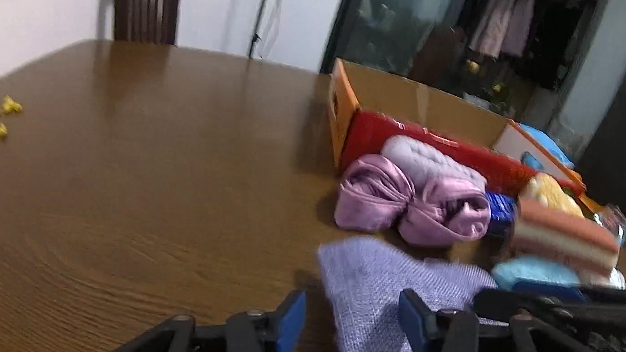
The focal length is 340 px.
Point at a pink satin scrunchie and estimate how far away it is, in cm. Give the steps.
Location: (374, 194)
Endpoints: (346, 228), (394, 164)
Span in the image = √((394 - 346)² + (228 - 164)²) = 80 px
Actual span ≈ 6.5 cm
Distance = focal length · actual span / span in the image = 340 · 6.5 / 80 = 27.6 cm
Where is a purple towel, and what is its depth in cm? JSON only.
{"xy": [366, 273], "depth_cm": 17.5}
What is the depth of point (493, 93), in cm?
348.1
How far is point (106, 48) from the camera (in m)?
0.47
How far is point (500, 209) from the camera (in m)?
0.31
